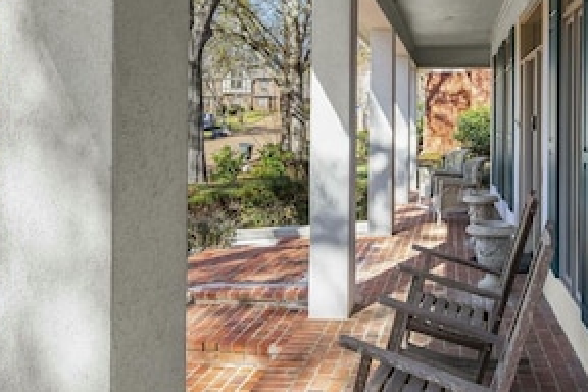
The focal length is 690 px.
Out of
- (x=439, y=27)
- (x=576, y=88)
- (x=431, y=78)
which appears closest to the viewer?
(x=576, y=88)

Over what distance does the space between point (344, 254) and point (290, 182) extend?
5.89 meters

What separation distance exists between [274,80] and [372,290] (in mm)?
11133

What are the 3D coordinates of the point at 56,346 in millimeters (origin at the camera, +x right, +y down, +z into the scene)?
(-505, 315, 1570)

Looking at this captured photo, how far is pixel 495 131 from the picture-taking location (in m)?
11.4

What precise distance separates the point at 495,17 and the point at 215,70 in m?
10.6

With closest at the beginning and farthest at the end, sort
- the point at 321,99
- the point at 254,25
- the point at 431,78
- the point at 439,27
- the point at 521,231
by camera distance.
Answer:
the point at 521,231 → the point at 321,99 → the point at 439,27 → the point at 254,25 → the point at 431,78

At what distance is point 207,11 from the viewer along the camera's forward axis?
1246 centimetres

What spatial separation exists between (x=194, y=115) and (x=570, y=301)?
9.38m

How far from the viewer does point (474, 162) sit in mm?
10878

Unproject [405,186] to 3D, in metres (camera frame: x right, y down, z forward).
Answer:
(2.00, -0.18, 12.14)

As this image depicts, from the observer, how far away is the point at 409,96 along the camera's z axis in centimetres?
1222

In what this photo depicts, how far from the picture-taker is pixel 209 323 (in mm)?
4982

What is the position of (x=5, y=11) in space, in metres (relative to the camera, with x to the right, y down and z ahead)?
(-0.65, -0.42, 1.56)

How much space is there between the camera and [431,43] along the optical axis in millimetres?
13345

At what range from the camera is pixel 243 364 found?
444 centimetres

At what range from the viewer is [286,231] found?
9089mm

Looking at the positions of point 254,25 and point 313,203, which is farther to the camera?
point 254,25

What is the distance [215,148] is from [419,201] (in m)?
16.2

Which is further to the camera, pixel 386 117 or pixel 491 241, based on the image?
pixel 386 117

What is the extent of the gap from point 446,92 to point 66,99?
65.4 feet

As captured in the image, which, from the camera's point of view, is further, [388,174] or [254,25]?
[254,25]

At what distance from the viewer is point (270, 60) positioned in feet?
52.2
